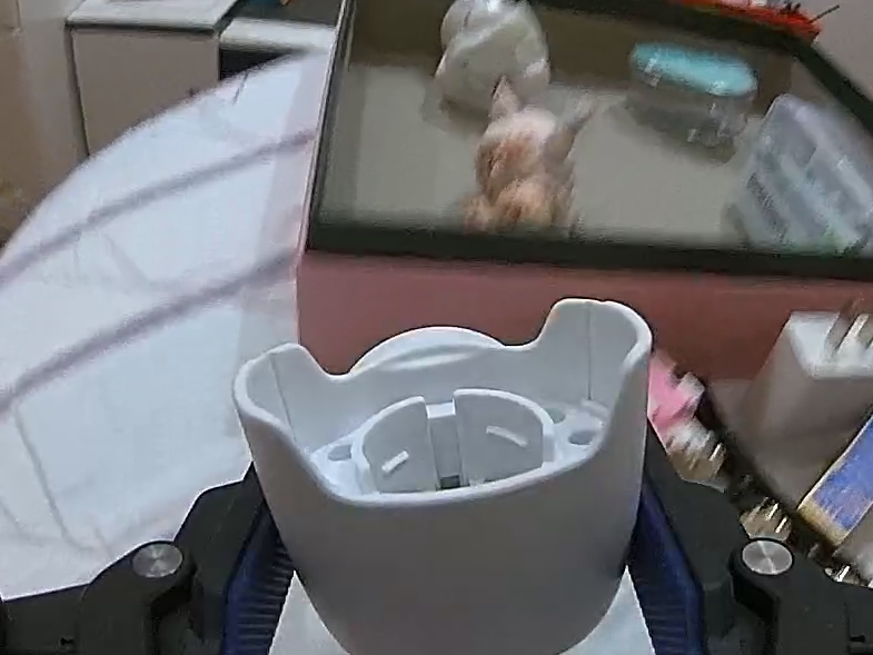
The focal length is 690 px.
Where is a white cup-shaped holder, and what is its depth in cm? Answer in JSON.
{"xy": [460, 498], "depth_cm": 7.2}
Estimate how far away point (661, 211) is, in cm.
29.4
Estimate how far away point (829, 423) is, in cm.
19.0
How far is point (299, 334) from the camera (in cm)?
19.5
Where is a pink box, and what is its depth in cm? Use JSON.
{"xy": [472, 298], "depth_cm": 18.9}
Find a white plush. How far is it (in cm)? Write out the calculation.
Position in the image: (494, 42)
Opposite edges: (441, 48), (548, 61)
Size in pixels = sqrt((548 - 441)^2 + (61 - 48)^2) = 108 px
Actual size: about 5.4 cm
Distance = focal length * actual size / size in pixels = 690 * 5.4 / 108 = 34.5 cm
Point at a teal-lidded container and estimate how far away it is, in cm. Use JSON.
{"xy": [694, 87], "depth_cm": 33.5}
